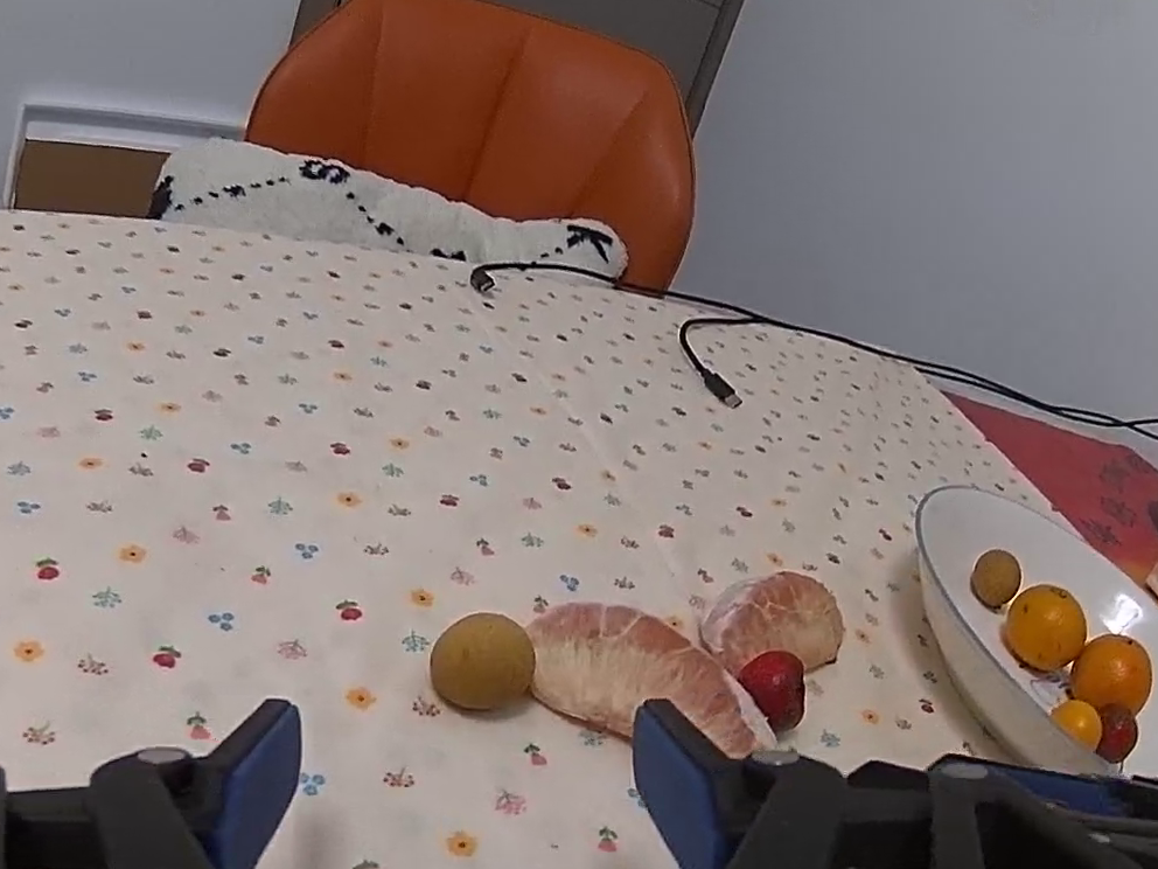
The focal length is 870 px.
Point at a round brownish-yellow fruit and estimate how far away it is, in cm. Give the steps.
Position in the image: (481, 658)
Edges: (430, 662), (535, 662)
Apparent span = 535 - 430 = 105 px
Physical span ≈ 2.9 cm
Depth = focal length * physical span / apparent span = 870 * 2.9 / 105 = 24.0 cm
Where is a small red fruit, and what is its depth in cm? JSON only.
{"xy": [773, 685], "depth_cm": 25.2}
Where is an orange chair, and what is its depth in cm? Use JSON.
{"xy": [481, 95], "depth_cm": 89.0}
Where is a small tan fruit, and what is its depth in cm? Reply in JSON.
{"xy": [997, 576], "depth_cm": 35.4}
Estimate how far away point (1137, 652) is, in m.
0.30
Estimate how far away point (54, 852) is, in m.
0.09
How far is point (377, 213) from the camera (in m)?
0.81
